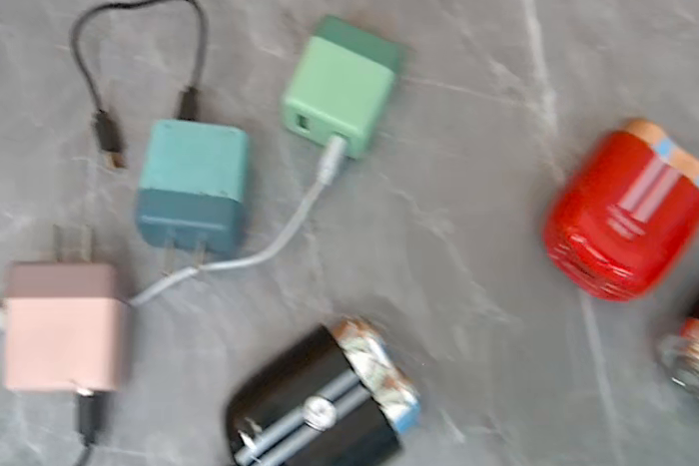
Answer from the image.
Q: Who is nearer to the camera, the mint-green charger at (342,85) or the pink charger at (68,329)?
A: pink charger
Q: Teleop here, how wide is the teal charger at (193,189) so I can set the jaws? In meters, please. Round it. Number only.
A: 0.04
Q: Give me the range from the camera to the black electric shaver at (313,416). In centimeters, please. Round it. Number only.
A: 24
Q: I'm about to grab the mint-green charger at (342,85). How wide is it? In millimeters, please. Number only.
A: 42
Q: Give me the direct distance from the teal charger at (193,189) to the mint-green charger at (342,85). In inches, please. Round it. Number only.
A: 3
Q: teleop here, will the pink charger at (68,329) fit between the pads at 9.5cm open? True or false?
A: true
